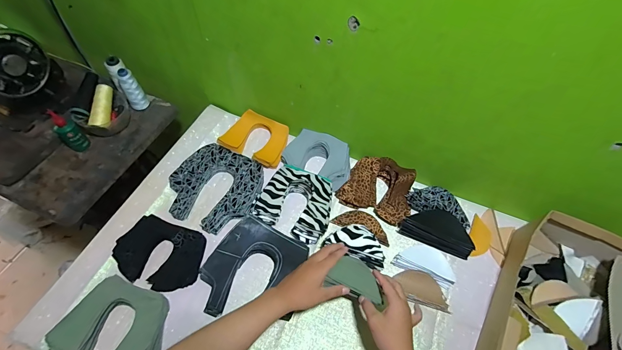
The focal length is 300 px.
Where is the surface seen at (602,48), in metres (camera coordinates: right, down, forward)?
(0.373, -0.162, 0.385)

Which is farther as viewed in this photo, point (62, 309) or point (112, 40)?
point (112, 40)

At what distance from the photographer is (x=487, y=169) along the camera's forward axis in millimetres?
610

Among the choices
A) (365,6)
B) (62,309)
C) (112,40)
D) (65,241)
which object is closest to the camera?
(365,6)

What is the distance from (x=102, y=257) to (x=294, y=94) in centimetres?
51.4

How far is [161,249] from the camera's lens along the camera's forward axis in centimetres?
62.9

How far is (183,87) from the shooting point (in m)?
0.830

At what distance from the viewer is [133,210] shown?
0.650 meters

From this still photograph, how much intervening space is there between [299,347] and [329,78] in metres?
0.506

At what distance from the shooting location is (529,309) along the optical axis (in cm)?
55.3

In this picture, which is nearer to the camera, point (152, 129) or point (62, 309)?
point (62, 309)

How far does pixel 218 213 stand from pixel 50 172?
1.339ft

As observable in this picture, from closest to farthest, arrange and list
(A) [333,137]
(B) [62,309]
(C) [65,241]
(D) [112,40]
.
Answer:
(B) [62,309]
(A) [333,137]
(D) [112,40]
(C) [65,241]

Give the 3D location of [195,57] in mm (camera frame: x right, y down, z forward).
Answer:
(-279, -284, 729)

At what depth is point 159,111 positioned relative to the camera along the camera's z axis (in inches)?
31.88

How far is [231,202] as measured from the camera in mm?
656

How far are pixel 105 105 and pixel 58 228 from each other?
94.5 cm

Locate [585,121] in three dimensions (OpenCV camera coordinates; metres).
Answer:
(0.423, -0.082, 0.464)

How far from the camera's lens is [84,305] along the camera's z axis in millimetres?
515

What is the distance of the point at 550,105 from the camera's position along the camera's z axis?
466mm

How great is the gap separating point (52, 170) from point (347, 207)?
68.4 centimetres

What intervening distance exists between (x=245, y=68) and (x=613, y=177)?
0.725 m

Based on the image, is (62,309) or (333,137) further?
(333,137)
